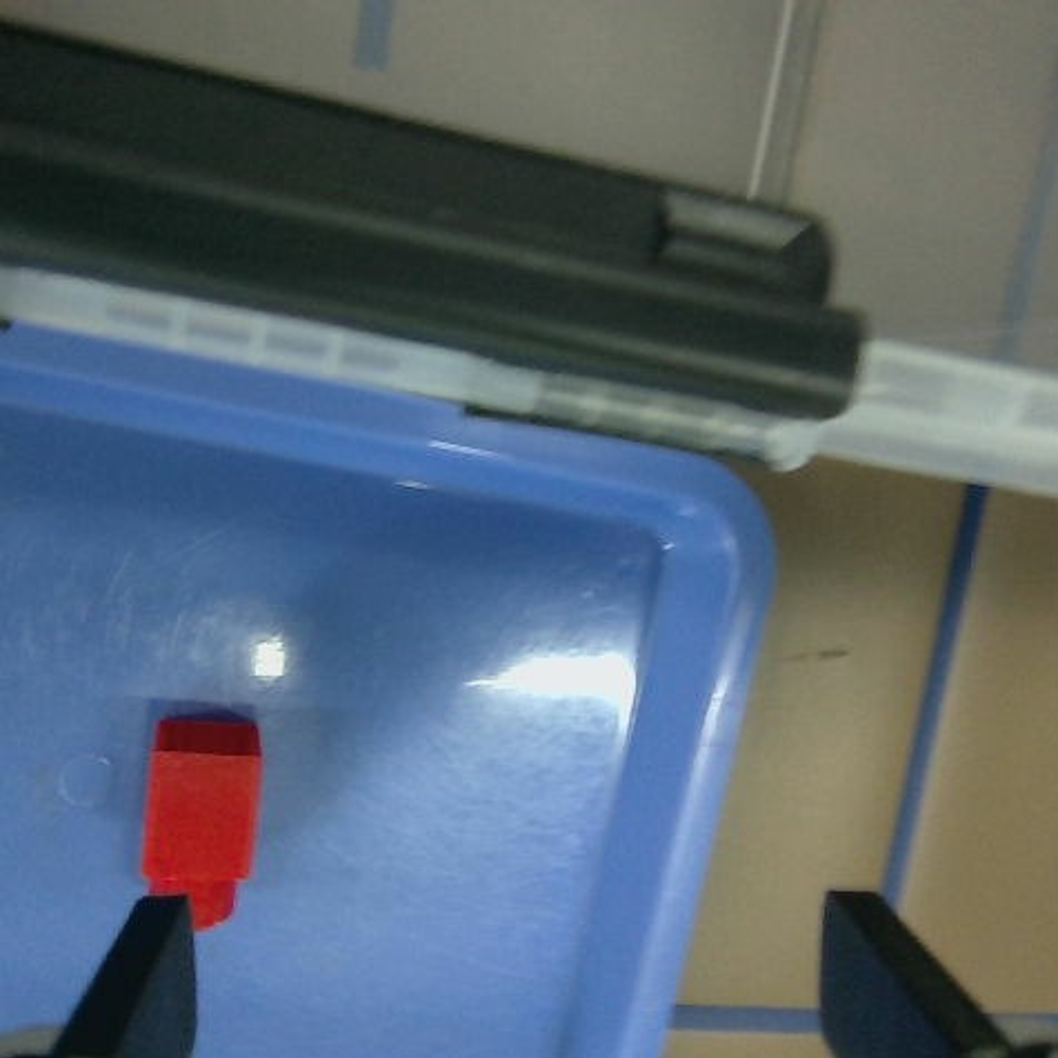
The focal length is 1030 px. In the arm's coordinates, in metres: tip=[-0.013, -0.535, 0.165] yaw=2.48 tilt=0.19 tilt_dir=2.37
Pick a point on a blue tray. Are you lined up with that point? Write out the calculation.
Blue tray: at (5, 545)
Spot straight below the gripper: (371, 651)
Offset right in the image ≈ -0.108 m
Offset up in the image ≈ 0.038 m
Image right, in the arm's axes = (cos(yaw), sin(yaw)) = (cos(2.48), sin(2.48)) = (-0.789, 0.614)
Image up, in the arm's axes = (-sin(yaw), cos(yaw)) = (-0.614, -0.789)
Move = offset right * image right + offset up * image up = -0.108 * (-0.789, 0.614) + 0.038 * (-0.614, -0.789) = (0.062, -0.096) m
New position = tip + move = (-0.013, -0.535) + (0.062, -0.096) = (0.049, -0.631) m
Distance to move = sqrt(0.062^2 + (-0.096)^2) = 0.114 m
Lined up (within 0.02 m)? 0.114 >= 0.02, so no
